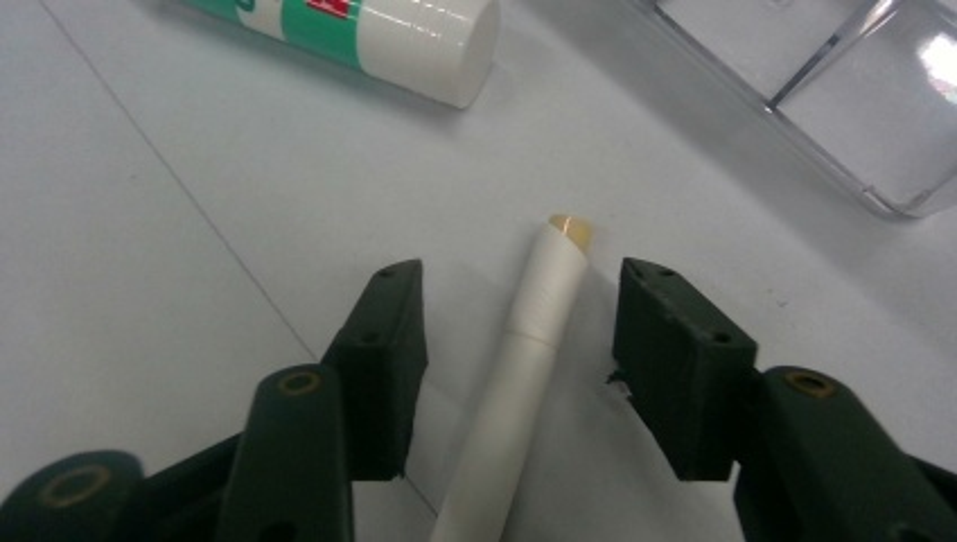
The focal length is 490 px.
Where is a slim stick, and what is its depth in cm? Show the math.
Location: (531, 362)
Edge pixels: (491, 375), (545, 393)
Apparent size = sqrt((545 - 491)**2 + (393 - 375)**2) = 57 px
Actual size ~ 1.1 cm
Depth = focal length * actual size / apparent size = 490 * 1.1 / 57 = 9.5 cm
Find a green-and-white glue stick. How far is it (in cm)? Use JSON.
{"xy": [373, 35], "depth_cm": 10.8}
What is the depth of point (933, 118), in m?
0.119
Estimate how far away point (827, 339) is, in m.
0.109
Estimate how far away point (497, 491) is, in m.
0.093
